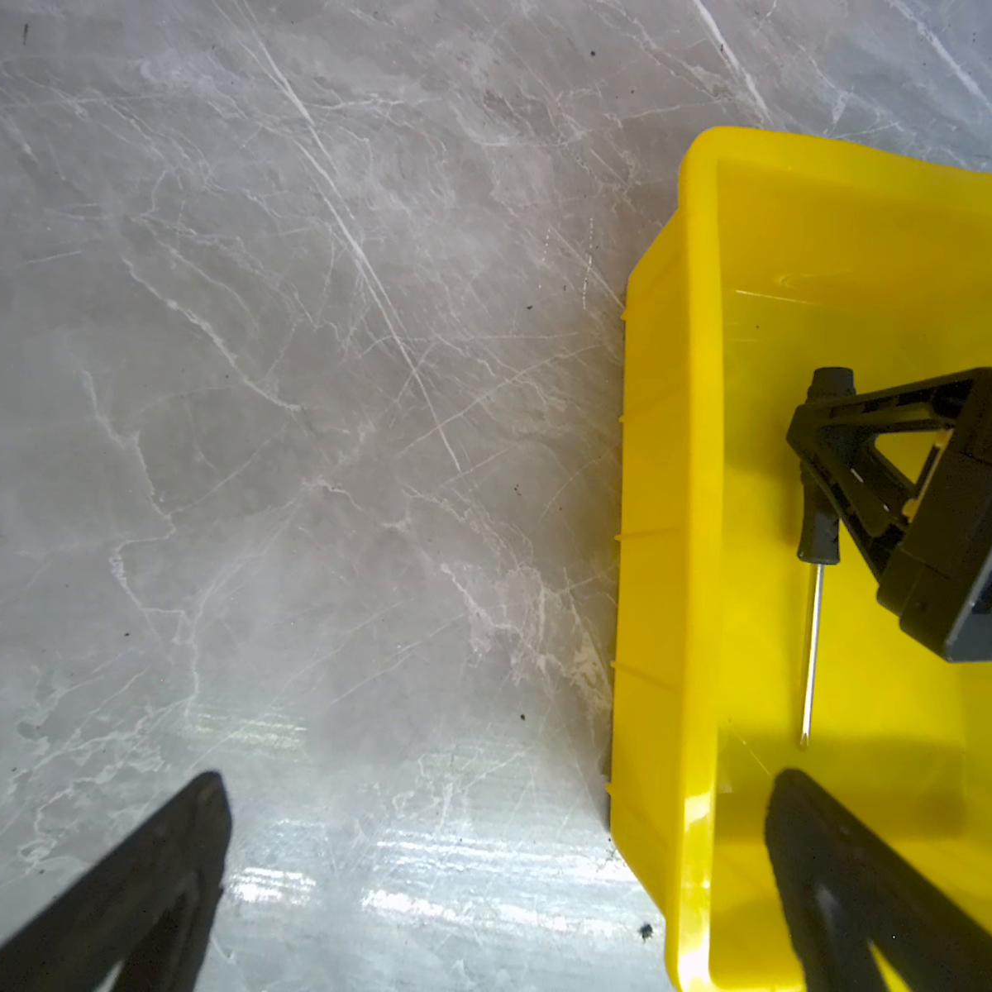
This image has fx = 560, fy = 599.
sideways move needed to align with the screwdriver? Answer in centimeters. Count right as positive. -> 13.9
The bin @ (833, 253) is to the right of the end effector, true? (Y/N) -> Y
How much should the hand move up or down, in its own frame, to line up with the screwdriver? Answer in centimeters. Count up as positive. -> 2.1
Robot, how far forward along the tool axis is the screwdriver from your fingertips? Answer in centimeters. -> 16.3
Measured only along the gripper's pointing direction, how far away from the fingertips is the bin? Answer in centimeters. -> 16.9
